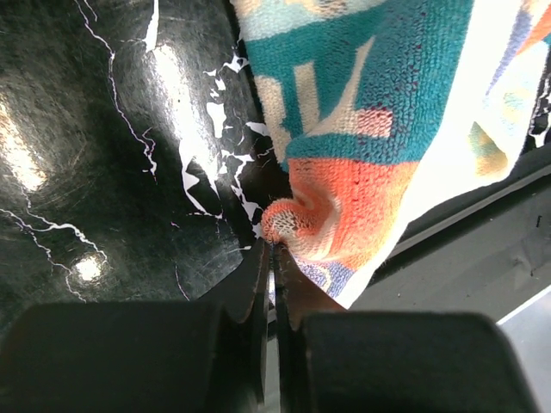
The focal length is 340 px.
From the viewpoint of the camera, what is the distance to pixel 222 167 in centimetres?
14.4

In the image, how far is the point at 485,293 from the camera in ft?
0.909

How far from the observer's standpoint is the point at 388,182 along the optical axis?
114 millimetres

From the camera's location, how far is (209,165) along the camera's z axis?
14.1cm

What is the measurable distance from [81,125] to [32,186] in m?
0.028

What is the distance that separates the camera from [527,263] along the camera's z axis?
0.290 metres

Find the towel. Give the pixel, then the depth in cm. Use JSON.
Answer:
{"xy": [362, 130], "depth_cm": 10.9}

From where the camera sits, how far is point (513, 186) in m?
0.247

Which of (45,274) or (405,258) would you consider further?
(405,258)

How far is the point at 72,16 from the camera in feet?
0.345

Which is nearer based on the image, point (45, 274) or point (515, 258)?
point (45, 274)

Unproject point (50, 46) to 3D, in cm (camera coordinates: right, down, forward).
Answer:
(-7.2, -5.2, 10.5)

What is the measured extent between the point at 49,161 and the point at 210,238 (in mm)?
69

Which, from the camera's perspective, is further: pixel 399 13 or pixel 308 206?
pixel 308 206

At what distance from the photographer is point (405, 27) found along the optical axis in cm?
10.1

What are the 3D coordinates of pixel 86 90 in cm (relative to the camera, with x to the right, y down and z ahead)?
(-6.5, -4.1, 11.4)

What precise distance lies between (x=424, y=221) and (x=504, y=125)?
7.1cm

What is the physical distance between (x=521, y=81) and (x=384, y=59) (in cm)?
13.3
